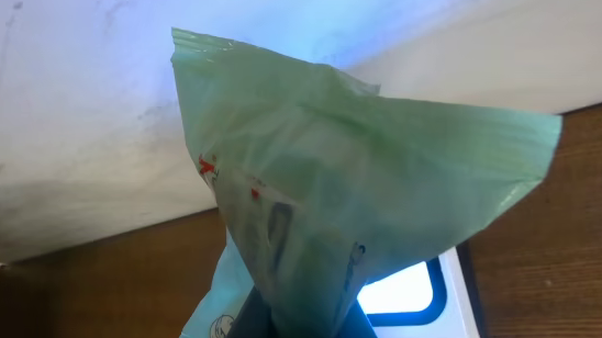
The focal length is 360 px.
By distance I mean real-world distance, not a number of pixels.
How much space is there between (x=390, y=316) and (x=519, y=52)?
147mm

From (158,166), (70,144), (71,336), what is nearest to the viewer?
(70,144)

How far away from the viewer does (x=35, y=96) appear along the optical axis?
210mm

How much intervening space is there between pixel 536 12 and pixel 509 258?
135 millimetres

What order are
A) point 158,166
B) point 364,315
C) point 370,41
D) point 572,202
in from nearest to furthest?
1. point 364,315
2. point 370,41
3. point 572,202
4. point 158,166

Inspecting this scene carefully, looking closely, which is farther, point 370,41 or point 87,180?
point 87,180

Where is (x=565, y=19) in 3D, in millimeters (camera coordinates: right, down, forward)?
(121, -69, 160)

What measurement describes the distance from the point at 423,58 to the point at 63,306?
560 millimetres

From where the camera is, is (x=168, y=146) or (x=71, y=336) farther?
(x=71, y=336)

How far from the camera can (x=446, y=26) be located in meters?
0.164

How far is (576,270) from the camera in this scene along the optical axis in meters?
0.190

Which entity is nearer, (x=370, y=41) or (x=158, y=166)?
(x=370, y=41)

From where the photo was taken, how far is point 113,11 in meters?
0.155

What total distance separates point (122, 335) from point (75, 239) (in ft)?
0.635

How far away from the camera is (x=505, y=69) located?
0.191 meters

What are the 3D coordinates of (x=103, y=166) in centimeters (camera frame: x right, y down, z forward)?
(-16.6, -0.2, 29.8)

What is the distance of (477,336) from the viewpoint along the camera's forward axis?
15.7 centimetres

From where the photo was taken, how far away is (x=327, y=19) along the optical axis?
159 millimetres

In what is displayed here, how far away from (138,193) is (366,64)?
0.882ft

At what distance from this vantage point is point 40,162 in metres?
0.291

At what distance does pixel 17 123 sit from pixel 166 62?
0.134 meters

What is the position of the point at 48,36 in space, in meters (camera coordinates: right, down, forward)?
(-0.121, -0.064, 0.168)

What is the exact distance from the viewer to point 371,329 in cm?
6.5
